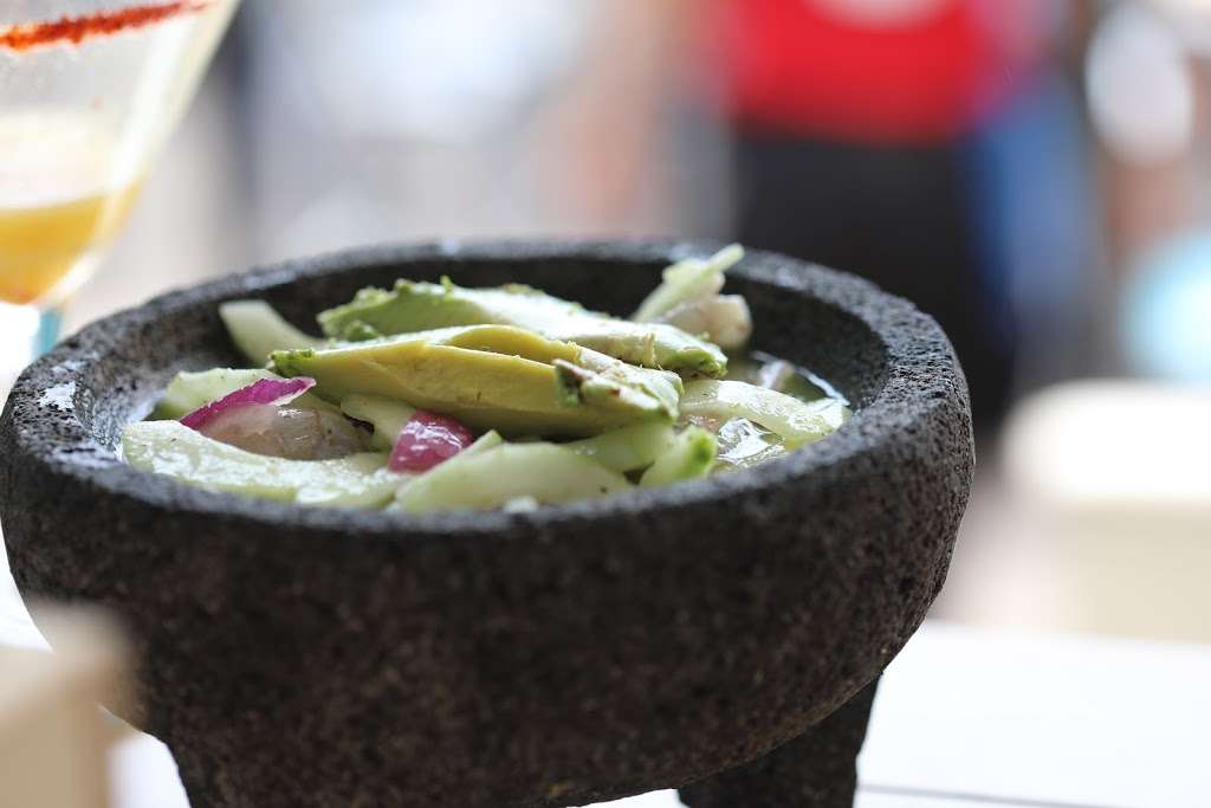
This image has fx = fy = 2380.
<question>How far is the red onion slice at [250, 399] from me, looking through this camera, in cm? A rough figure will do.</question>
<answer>approx. 47 centimeters</answer>
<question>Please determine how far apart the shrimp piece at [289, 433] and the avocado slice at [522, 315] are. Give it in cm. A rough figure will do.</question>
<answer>approx. 6 centimeters</answer>
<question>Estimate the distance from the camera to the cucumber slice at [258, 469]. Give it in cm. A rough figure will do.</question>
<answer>approx. 45 centimeters</answer>
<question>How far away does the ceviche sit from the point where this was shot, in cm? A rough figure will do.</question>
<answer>approx. 45 centimeters</answer>
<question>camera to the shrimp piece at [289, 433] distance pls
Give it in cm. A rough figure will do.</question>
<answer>approx. 47 centimeters</answer>
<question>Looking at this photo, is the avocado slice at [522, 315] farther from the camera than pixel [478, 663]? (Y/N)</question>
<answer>Y</answer>
